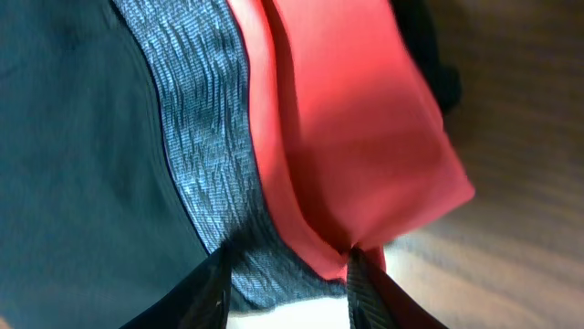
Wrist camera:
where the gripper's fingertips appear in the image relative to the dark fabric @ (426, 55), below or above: below
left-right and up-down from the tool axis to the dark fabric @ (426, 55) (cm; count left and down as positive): (-4.4, -6.3)
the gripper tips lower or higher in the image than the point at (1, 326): higher
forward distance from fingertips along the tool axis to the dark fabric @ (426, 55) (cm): 2.9
